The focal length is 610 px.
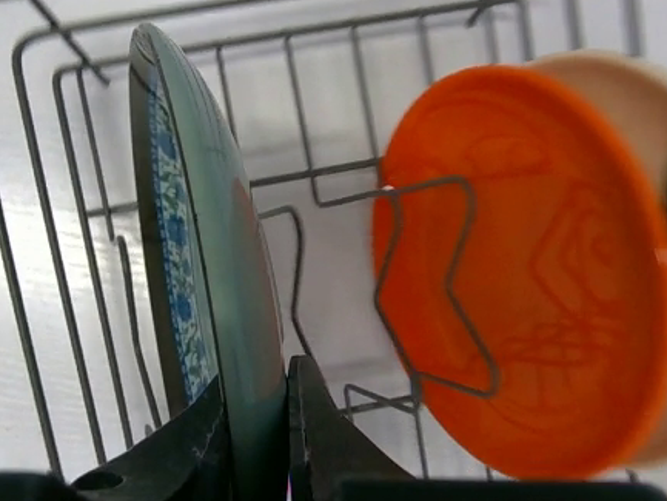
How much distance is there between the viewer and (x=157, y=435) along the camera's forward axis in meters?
0.091

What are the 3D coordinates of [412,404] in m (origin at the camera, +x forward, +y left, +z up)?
(0.294, -0.038, -0.075)

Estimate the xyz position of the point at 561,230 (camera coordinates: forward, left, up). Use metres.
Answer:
(0.187, -0.068, 0.006)

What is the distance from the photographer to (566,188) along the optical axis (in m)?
0.184

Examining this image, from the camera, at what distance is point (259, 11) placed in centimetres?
28.4

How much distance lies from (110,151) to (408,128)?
0.441ft

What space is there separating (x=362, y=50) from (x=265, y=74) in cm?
4.7

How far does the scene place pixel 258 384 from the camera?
0.372ft

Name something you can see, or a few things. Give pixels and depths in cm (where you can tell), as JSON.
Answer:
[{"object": "teal-patterned plate", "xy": [207, 344]}, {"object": "orange plate", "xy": [542, 282], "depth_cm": 19.6}]

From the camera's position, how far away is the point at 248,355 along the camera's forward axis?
0.112 m

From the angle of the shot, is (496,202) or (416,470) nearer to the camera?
(496,202)

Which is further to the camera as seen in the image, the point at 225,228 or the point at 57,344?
the point at 57,344

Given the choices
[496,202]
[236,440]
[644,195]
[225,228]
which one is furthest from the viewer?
[496,202]

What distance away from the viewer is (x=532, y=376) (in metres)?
0.204

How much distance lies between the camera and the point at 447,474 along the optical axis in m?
0.298

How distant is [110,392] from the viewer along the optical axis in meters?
0.276

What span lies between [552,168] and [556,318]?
4.6 centimetres

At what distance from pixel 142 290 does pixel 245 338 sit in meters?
0.179
